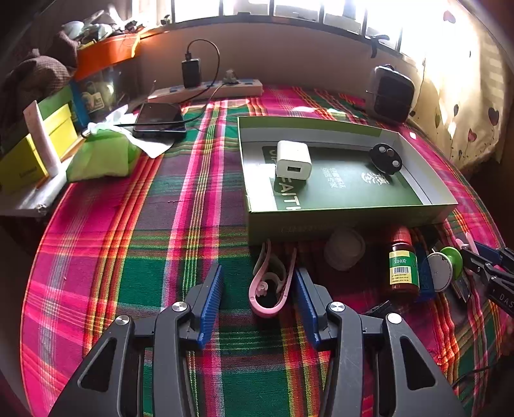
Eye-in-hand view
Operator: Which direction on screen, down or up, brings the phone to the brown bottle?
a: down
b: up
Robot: a
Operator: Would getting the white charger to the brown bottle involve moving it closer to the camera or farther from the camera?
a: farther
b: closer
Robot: b
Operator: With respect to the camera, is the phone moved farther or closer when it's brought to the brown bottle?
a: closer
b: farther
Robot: a
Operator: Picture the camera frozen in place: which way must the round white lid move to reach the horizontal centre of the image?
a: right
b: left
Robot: b
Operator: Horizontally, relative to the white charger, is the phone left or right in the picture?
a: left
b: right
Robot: a
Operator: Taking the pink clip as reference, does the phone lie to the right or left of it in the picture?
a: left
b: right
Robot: a
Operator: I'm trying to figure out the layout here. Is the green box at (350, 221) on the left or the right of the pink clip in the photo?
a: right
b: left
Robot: a
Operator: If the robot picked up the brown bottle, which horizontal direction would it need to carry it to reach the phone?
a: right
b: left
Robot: b
